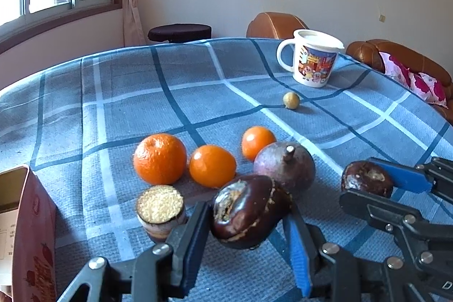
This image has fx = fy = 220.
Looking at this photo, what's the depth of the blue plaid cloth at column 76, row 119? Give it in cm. 23.0 centimeters
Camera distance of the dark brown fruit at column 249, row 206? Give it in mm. 98 millimeters
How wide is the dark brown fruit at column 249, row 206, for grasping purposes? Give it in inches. 1.6 inches
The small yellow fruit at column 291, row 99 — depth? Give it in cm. 31.1 centimeters
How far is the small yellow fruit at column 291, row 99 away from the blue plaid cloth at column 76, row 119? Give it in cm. 30.6 centimeters
